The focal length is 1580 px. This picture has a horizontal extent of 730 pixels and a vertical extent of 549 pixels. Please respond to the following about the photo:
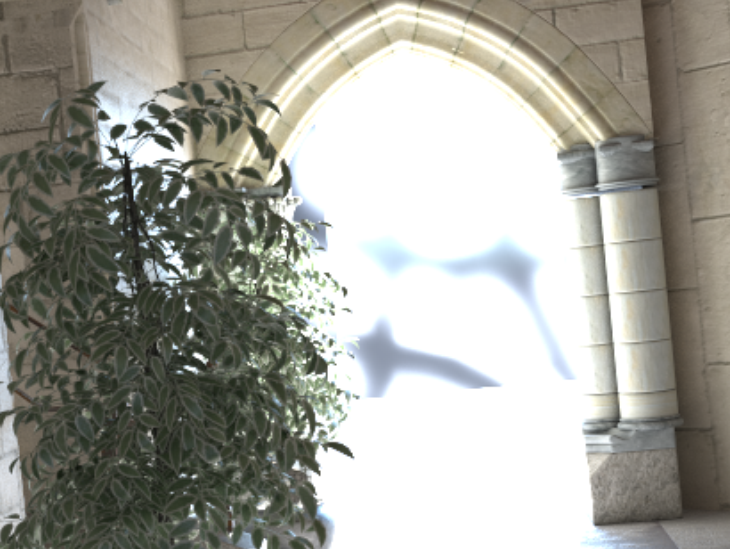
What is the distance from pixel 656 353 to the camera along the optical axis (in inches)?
289

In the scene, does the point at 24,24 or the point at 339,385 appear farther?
the point at 339,385

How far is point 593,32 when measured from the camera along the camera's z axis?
741 cm

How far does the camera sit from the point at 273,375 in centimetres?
308

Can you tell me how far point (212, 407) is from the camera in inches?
120

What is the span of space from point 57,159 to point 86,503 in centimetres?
69

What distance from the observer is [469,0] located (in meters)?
7.45

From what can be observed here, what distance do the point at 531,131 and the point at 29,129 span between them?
14.3 ft

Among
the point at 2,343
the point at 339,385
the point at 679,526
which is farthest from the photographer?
the point at 679,526

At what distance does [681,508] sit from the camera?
7.33m

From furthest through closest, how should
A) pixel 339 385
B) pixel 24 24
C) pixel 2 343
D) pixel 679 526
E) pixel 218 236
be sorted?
1. pixel 679 526
2. pixel 339 385
3. pixel 24 24
4. pixel 2 343
5. pixel 218 236

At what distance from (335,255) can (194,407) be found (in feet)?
21.2

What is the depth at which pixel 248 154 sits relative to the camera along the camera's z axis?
7.58m

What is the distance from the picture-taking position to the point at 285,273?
639 cm

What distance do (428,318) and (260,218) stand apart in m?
6.03

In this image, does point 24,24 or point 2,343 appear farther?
point 24,24

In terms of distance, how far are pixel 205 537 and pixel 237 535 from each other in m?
0.07

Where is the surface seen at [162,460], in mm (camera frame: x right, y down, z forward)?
(-381, 351, 2945)

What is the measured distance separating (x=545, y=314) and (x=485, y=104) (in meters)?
1.27

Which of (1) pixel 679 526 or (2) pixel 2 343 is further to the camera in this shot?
(1) pixel 679 526

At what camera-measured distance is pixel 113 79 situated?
19.3 feet

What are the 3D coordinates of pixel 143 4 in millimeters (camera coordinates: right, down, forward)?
(-933, -1132, 6633)

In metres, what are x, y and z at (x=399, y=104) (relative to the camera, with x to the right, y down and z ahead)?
(0.20, -0.99, 9.34)
